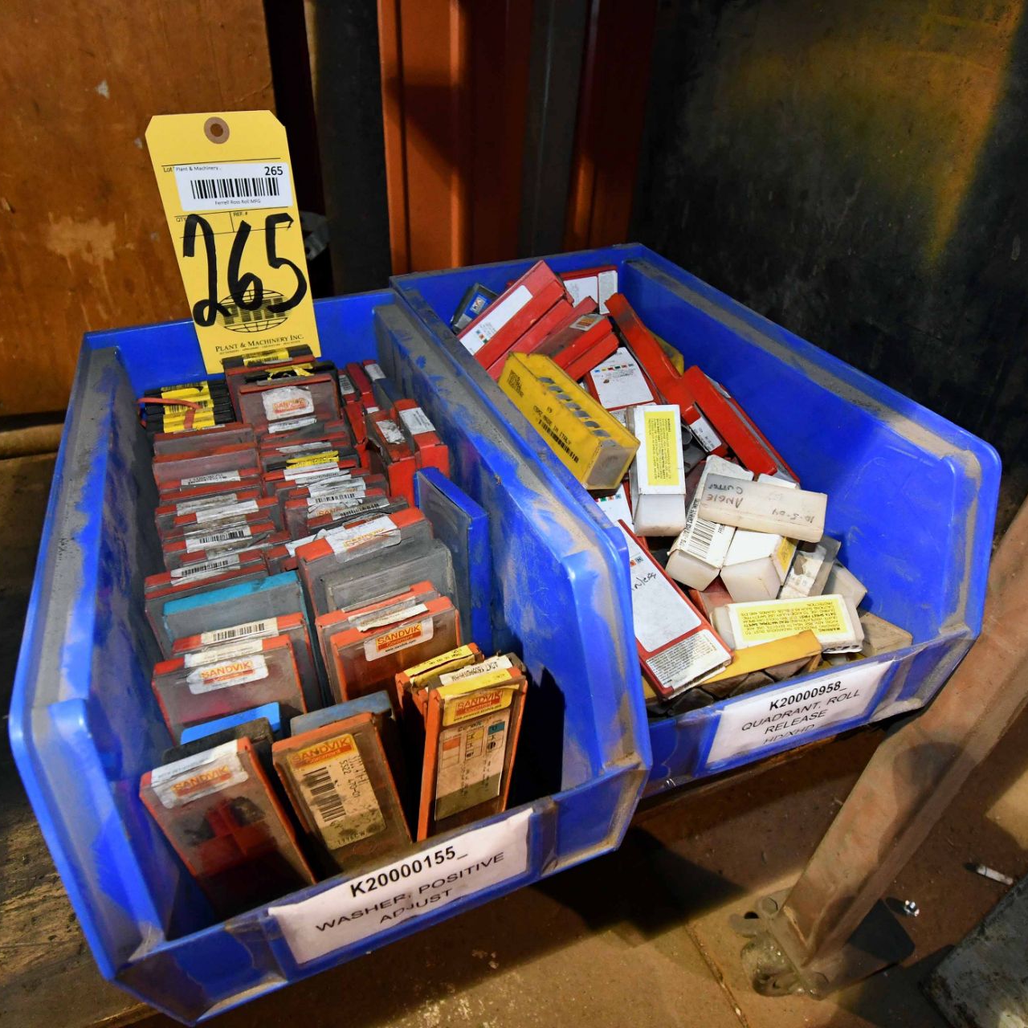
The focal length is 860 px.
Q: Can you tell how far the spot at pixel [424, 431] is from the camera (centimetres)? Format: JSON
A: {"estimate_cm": 47.4}
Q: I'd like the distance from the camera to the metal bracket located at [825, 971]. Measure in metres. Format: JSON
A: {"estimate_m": 0.574}
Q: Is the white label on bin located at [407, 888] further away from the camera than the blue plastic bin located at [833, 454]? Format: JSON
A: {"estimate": false}
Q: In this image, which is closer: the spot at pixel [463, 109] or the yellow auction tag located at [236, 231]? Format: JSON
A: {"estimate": "yellow auction tag located at [236, 231]"}
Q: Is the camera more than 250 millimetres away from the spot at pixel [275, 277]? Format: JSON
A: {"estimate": true}
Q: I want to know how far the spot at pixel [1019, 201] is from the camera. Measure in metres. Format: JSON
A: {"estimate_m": 0.529}
